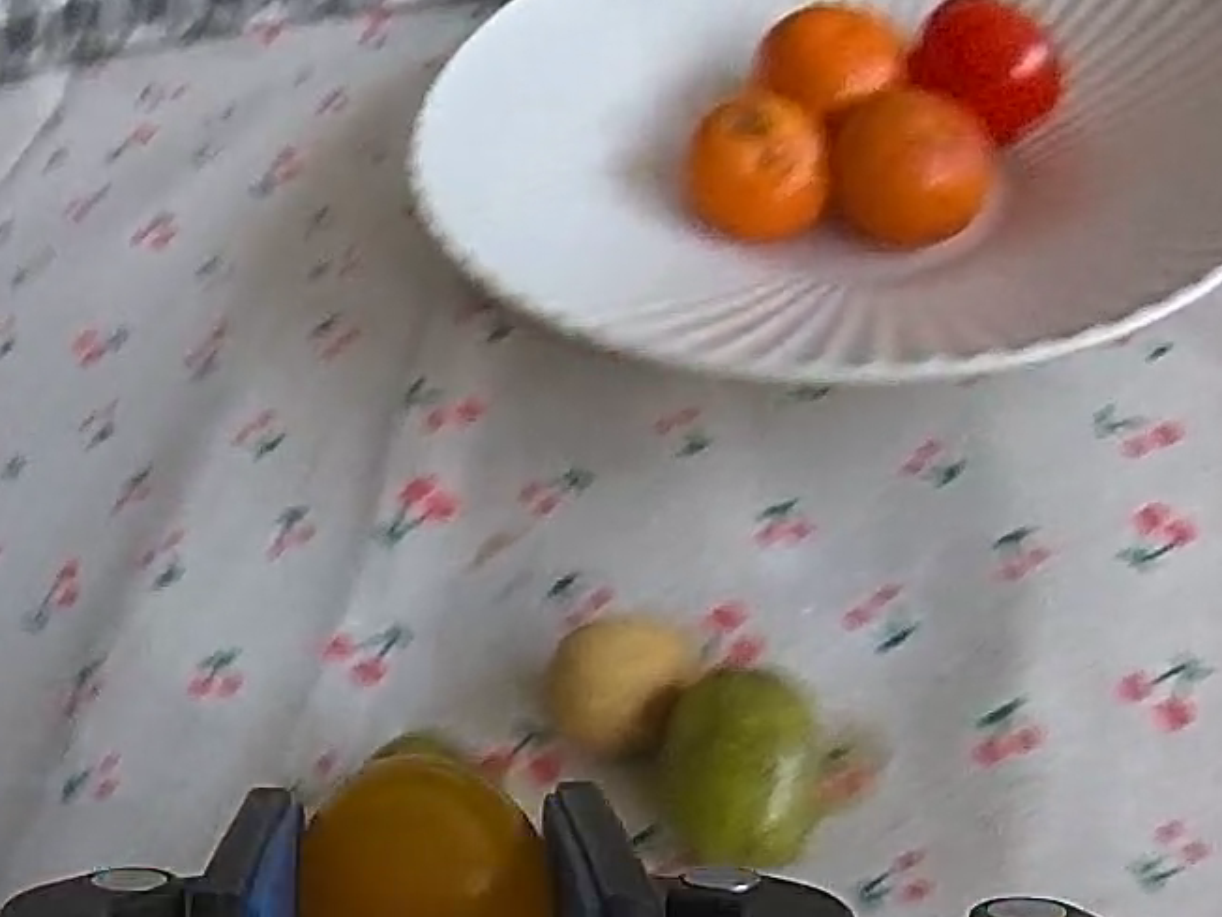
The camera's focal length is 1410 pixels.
A person stands opposite the camera, facing it. Is 'reach right from the red fruit at pixel [986, 62]' the right advice for getting the green fruit at pixel [737, 762]?
A: no B: yes
B
For a loop over y counting up from 0 in top-left-origin pixel coordinates, which is reached first, the yellow-orange fruit at pixel [424, 884] or the red fruit at pixel [986, 62]?
A: the yellow-orange fruit B: the red fruit
B
Is the sign of range_to(the yellow-orange fruit at pixel [424, 884]) minus range_to(the tan fruit at pixel [611, 681]) negative or positive?
A: positive B: negative
B
To swap the red fruit at pixel [986, 62] and the green fruit at pixel [737, 762], which way should someone at the camera slide the red fruit at pixel [986, 62], left or right?
A: right B: left
B
If only the left half of the picture were blacked out, would the yellow-orange fruit at pixel [424, 884] be mostly blacked out too?
A: yes B: no
A
If this photo were printed on thin paper and viewed from the front, which side would the yellow-orange fruit at pixel [424, 884] be on, right or left?
A: left B: right
A
